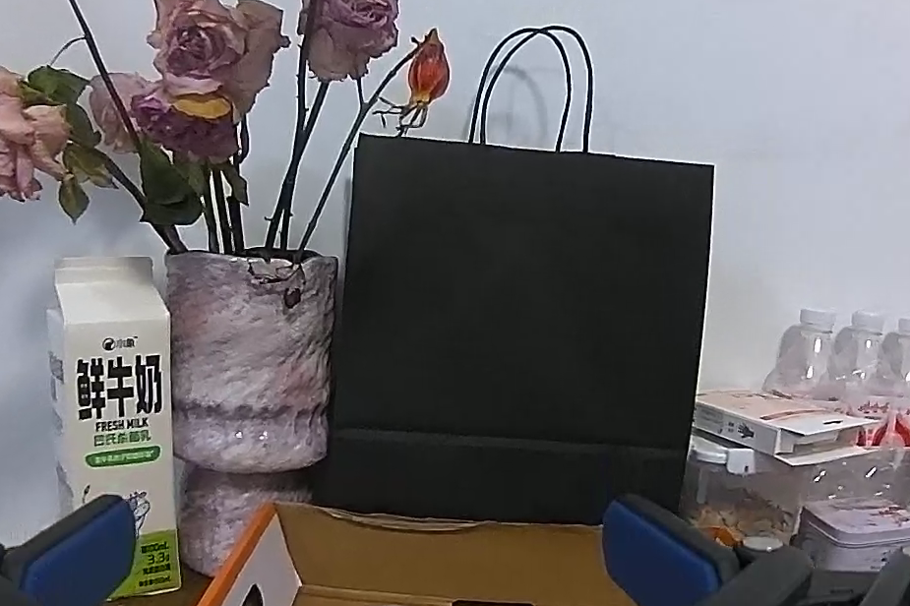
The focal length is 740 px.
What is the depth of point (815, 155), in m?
0.569
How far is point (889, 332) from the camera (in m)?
0.581
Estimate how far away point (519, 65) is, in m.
0.573
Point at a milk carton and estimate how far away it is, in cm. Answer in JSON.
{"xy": [108, 324], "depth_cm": 44.3}
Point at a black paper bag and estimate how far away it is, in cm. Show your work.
Pixel: (518, 328)
Edge pixels: (496, 520), (533, 151)
Span in the image = √((533 − 496)² + (520 − 151)²) = 371 px
True span ≈ 25.5 cm
Distance from the camera = focal length × true span / span in the image = 740 × 25.5 / 371 = 50.9 cm
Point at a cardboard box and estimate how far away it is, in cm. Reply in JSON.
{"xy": [294, 594], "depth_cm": 48.5}
